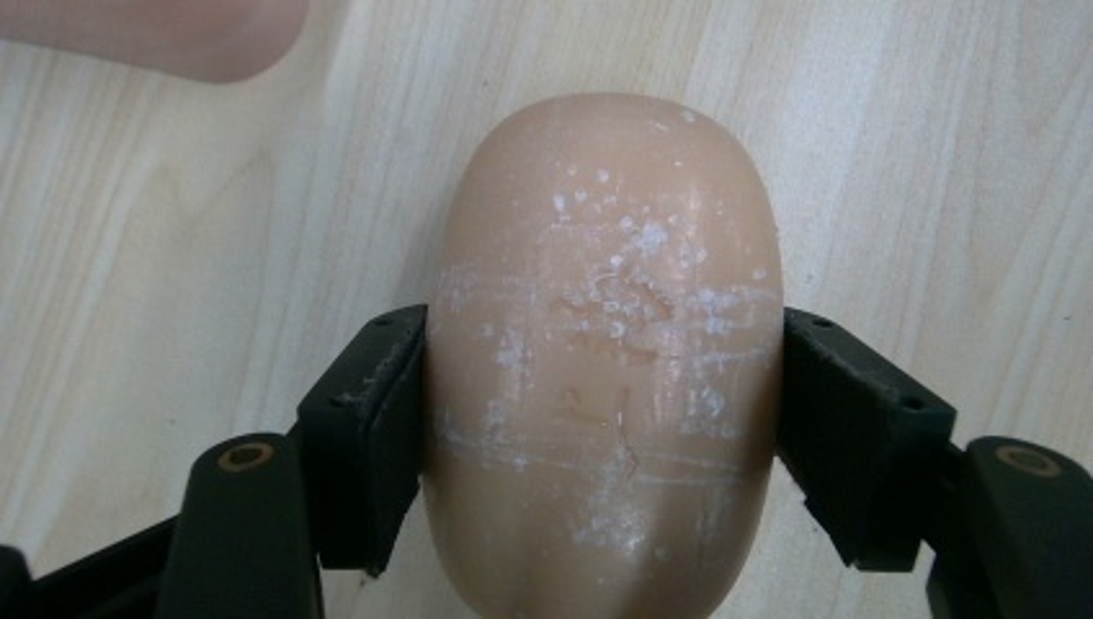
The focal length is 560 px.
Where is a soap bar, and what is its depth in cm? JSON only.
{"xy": [604, 341], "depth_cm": 7.4}
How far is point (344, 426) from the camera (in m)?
0.066
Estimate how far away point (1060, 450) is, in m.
0.127
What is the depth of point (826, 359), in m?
0.079
